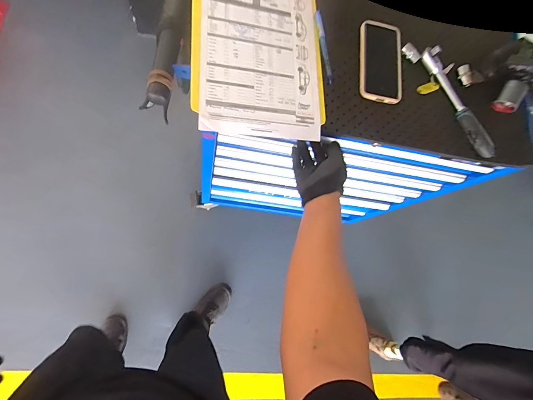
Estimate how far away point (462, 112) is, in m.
0.580
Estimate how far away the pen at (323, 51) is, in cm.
57.7
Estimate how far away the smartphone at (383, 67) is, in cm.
59.7
